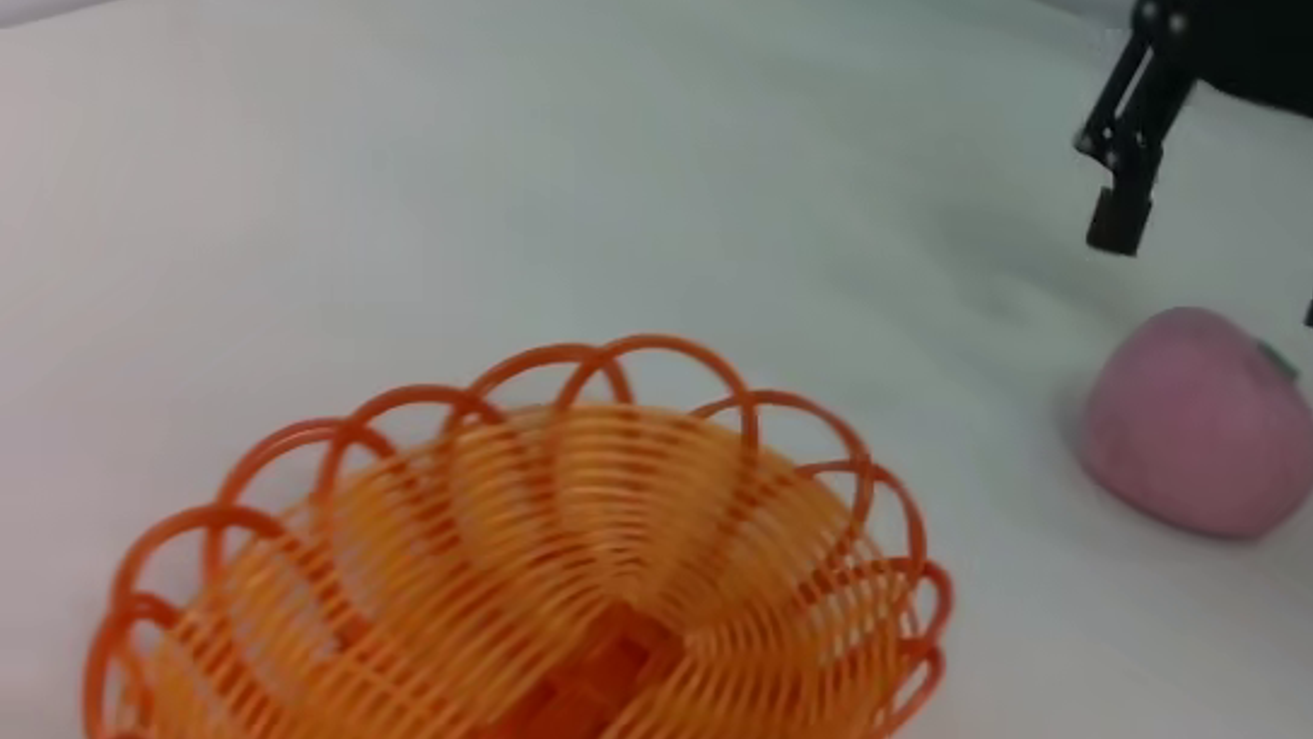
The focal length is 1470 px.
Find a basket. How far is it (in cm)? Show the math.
Pixel: (520, 619)
Edge pixels: (119, 568), (942, 568)
Apparent size = 942 − 119 = 823 px
Physical size ≈ 15.6 cm
Depth = focal length × physical size / apparent size = 1470 × 15.6 / 823 = 27.9 cm
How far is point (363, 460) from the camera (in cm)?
33.0
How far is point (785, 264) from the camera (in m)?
0.471
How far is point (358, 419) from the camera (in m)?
0.286
